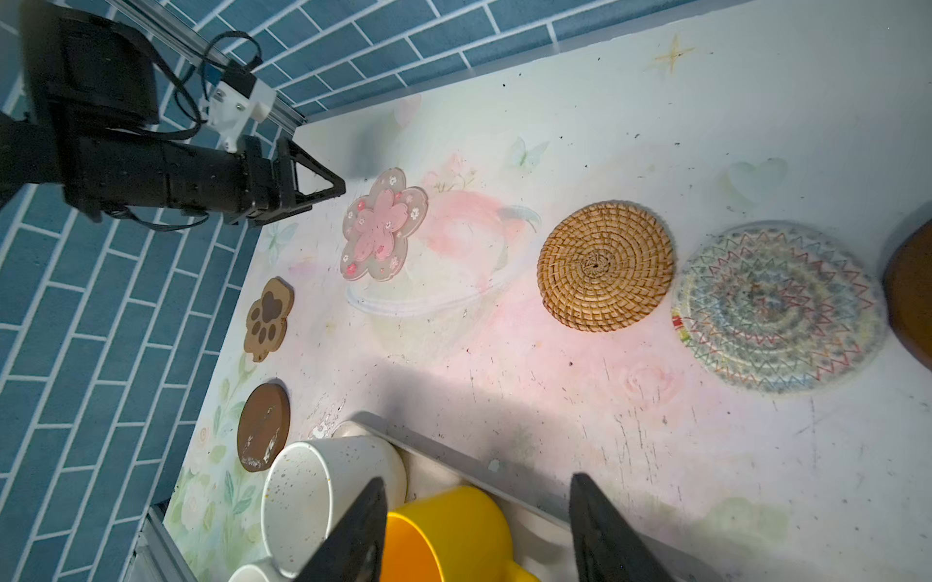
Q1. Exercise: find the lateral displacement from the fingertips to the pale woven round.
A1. The side offset from the fingertips to the pale woven round works out to 20.1 centimeters to the right.

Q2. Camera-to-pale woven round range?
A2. The pale woven round lies at roughly 21.4 centimeters from the camera.

